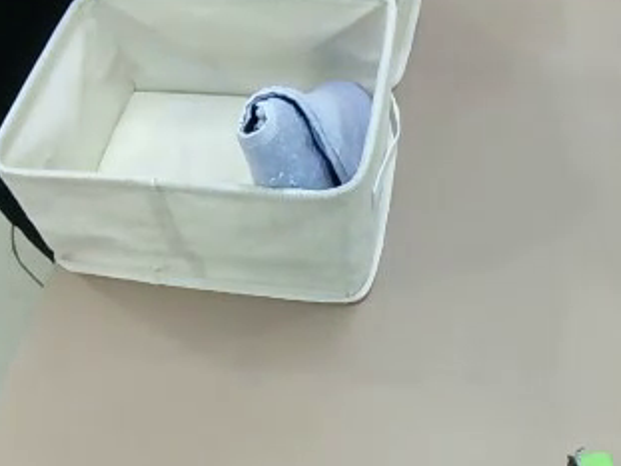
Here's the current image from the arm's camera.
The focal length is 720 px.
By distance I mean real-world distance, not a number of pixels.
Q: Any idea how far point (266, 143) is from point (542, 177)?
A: 266 mm
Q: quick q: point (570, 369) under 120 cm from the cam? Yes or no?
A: yes
